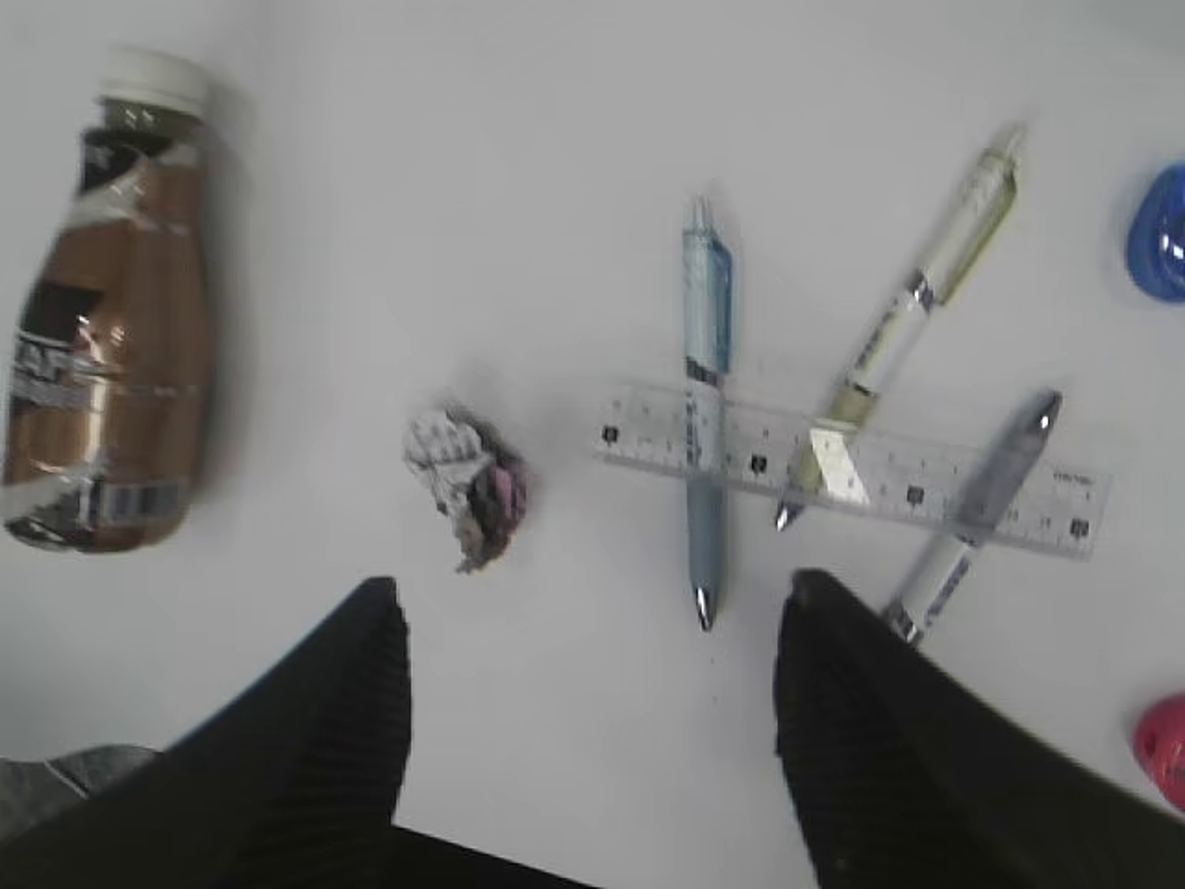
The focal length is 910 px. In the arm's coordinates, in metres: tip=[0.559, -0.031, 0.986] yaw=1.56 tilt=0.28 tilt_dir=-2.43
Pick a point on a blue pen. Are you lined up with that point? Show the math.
Blue pen: pixel (704, 410)
Spot straight below the gripper: (682, 367)
Error right in the image ≈ 0.008 m
Error up in the image ≈ -0.014 m
Image right, in the arm's axes = (cos(yaw), sin(yaw)) = (cos(1.56), sin(1.56)) = (0.011, 1.000)
Image up, in the arm's axes = (-sin(yaw), cos(yaw)) = (-1.000, 0.011)
Move = error right × image right + error up × image up = 0.008 × (0.011, 1.000) + (-0.014) × (-1.000, 0.011) = (0.014, 0.008) m
Target = tip + move = (0.559, -0.031) + (0.014, 0.008) = (0.573, -0.023) m
Length of the move = √(0.014² + 0.008²) = 0.016 m
Lined up (within 0.02 m)? 0.016 < 0.02, so yes
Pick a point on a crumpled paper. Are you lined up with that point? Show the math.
Crumpled paper: pixel (467, 486)
Spot straight below the gripper: (682, 367)
Error right in the image ≈ -0.069 m
Error up in the image ≈ -0.039 m
Image right, in the arm's axes = (cos(yaw), sin(yaw)) = (cos(1.56), sin(1.56)) = (0.011, 1.000)
Image up, in the arm's axes = (-sin(yaw), cos(yaw)) = (-1.000, 0.011)
Move = error right × image right + error up × image up = -0.069 × (0.011, 1.000) + (-0.039) × (-1.000, 0.011) = (0.038, -0.069) m
Target = tip + move = (0.559, -0.031) + (0.038, -0.069) = (0.597, -0.100) m
Length of the move = √(0.038² + (-0.069)²) = 0.079 m
Lined up (within 0.02 m)? 0.079 ≥ 0.02, so no
